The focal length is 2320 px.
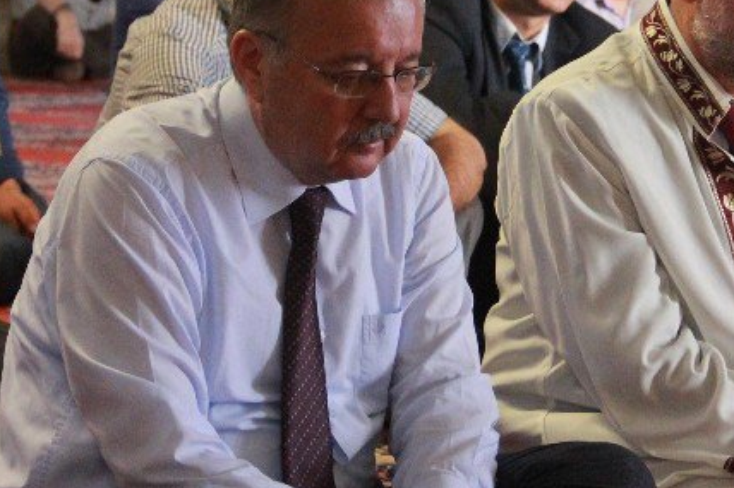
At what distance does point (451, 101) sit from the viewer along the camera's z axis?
4881mm

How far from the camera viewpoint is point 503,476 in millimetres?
3131

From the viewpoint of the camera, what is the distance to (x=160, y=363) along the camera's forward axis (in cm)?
277

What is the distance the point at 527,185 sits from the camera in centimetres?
336

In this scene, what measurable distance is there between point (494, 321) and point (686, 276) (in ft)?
1.20

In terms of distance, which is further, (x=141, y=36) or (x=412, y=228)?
(x=141, y=36)

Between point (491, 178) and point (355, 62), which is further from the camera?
point (491, 178)

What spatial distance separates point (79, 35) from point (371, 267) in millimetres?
8949

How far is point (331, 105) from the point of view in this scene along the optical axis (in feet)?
9.22

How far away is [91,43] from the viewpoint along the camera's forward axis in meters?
12.0

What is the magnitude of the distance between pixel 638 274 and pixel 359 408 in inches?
19.1

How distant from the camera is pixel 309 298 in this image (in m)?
2.94

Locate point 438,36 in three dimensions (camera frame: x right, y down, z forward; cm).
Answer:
(15, -44, 494)

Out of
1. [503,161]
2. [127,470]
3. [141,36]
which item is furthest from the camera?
[141,36]

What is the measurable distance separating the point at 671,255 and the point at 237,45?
765mm

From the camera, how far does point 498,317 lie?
139 inches

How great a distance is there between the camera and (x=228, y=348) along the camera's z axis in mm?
2898

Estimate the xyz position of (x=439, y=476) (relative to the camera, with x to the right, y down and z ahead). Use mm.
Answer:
(92, 293, 2906)

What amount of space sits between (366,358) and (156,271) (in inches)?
13.6

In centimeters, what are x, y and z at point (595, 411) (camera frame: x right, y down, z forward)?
(33, 25, 337)

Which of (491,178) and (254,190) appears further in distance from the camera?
(491,178)

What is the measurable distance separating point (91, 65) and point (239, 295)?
9381 mm

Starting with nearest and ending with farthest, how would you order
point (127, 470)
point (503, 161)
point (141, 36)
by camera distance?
point (127, 470) < point (503, 161) < point (141, 36)
